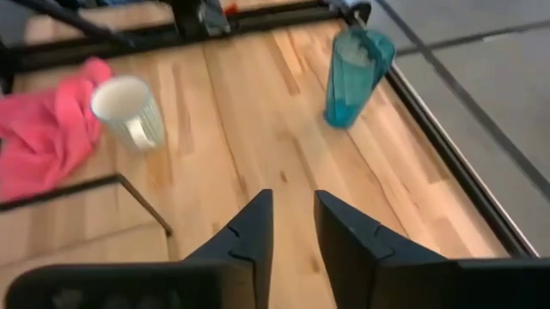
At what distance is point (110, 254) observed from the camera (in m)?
0.351

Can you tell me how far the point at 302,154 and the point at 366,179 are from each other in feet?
0.380

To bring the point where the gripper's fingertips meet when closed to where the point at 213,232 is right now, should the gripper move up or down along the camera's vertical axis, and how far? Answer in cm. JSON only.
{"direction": "down", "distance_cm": 9.7}

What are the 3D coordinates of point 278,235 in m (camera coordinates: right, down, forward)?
(0.007, 0.120, 0.414)

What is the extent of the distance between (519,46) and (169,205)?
2717mm

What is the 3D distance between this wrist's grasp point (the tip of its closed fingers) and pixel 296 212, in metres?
0.332

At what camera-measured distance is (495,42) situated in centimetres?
208.3

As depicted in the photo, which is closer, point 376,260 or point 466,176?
point 376,260

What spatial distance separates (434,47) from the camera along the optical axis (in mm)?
2032

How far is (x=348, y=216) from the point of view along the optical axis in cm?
8.2

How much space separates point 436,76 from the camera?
1.878 m

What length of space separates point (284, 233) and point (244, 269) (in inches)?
15.11

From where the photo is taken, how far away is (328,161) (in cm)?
48.1

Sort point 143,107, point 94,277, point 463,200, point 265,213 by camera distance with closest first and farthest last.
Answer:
point 94,277, point 265,213, point 143,107, point 463,200

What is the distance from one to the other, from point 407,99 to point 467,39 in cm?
209.1

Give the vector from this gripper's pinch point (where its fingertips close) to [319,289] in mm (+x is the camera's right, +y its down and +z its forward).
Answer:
(50, 165, 269)

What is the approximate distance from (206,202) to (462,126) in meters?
1.767

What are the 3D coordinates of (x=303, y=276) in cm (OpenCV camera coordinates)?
(4.1, 16.9, 38.6)

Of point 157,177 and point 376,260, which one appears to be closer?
point 376,260

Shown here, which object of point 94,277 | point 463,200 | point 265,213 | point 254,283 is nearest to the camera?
point 94,277

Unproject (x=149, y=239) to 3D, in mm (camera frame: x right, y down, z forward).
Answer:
(-162, 110, 362)

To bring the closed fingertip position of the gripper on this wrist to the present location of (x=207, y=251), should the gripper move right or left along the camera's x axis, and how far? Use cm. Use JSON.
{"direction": "left", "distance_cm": 2.5}

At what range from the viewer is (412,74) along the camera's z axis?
1.886 m

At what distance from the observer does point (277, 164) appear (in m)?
0.477

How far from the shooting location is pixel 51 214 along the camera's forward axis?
42.0cm

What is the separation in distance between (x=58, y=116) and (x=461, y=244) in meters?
0.674

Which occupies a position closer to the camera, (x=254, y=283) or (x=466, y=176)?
(x=254, y=283)
